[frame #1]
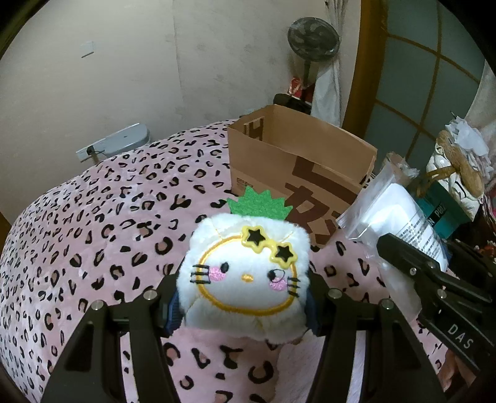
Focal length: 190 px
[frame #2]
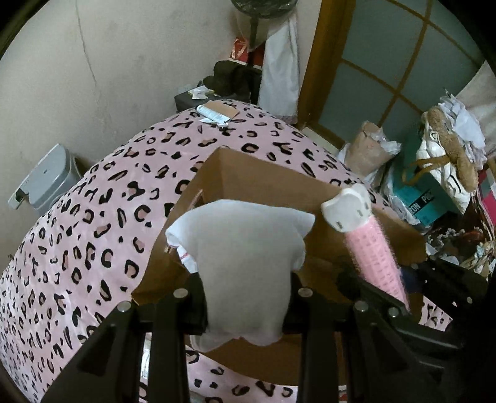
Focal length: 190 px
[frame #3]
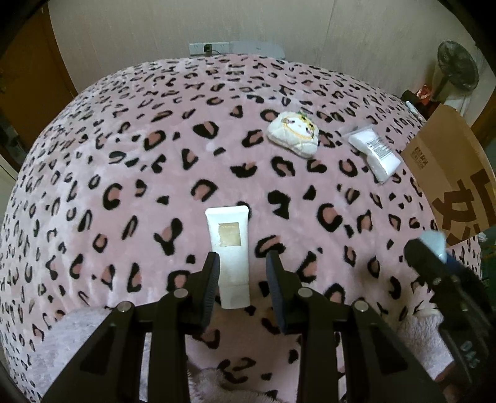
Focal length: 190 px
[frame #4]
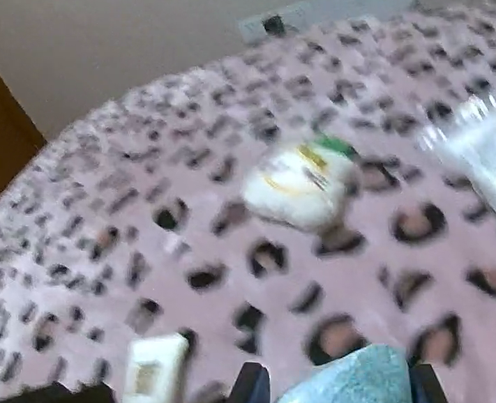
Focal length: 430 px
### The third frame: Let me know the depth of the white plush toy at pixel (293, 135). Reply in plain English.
About 237 mm.

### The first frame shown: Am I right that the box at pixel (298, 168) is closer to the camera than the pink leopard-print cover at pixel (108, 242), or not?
Yes

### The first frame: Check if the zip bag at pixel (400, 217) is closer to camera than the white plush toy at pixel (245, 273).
No

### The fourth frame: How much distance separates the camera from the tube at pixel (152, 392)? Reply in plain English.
Its depth is about 254 mm.

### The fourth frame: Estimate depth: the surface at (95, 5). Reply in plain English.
About 1379 mm from the camera.

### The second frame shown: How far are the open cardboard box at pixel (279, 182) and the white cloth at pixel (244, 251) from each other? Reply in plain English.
Approximately 100 mm.

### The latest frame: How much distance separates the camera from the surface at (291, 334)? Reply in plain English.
Depth: 250 mm.

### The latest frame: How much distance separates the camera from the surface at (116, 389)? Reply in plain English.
It's roughly 278 mm from the lens.

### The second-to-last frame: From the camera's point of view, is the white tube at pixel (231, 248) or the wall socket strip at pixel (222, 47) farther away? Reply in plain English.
The wall socket strip, by depth.

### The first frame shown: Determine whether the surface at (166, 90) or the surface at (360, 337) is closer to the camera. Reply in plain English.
The surface at (360, 337) is nearer.

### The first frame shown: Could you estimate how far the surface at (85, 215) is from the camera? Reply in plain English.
367 mm or so.

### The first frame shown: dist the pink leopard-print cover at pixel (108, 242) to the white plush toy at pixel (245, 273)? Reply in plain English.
It's about 365 mm.

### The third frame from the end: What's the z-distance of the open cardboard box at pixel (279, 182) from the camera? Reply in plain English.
The camera is 166 mm from the open cardboard box at pixel (279, 182).

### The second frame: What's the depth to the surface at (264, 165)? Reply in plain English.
Maybe 159 mm.

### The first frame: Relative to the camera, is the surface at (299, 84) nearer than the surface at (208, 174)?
No

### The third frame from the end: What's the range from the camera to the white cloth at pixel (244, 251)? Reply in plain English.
81 mm, roughly.

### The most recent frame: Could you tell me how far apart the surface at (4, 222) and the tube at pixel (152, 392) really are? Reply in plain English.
My estimate is 502 mm.

